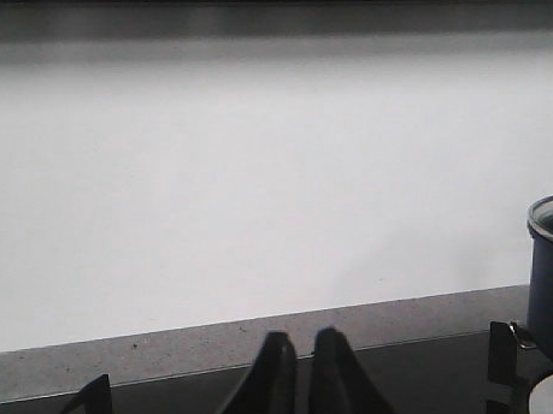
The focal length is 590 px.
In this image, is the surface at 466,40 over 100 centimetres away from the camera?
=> No.
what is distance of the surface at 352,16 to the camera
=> 55.4 centimetres.
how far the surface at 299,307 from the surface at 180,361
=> 14.2 centimetres.
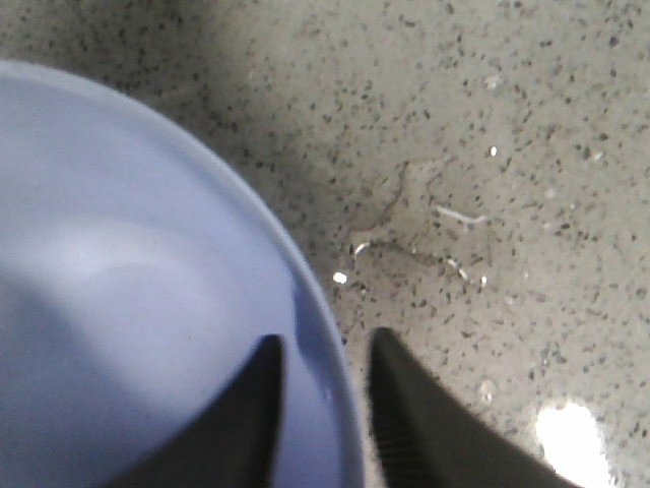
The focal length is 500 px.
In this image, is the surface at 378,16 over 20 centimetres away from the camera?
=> No.
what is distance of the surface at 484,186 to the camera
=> 15.7 centimetres.
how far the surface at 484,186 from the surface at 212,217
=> 8.6 centimetres.
